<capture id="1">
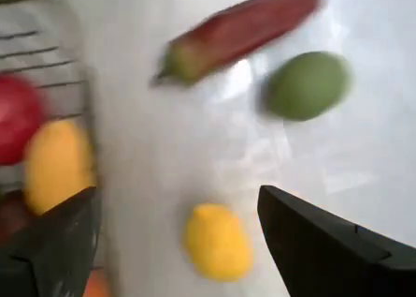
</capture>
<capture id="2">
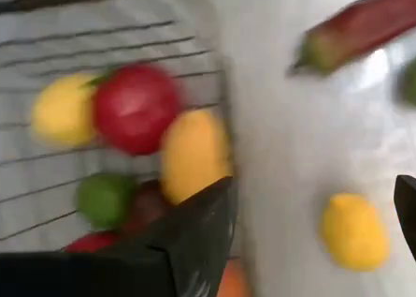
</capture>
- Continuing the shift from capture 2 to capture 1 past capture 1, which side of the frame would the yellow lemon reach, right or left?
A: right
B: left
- B
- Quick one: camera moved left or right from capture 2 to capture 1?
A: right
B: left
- A
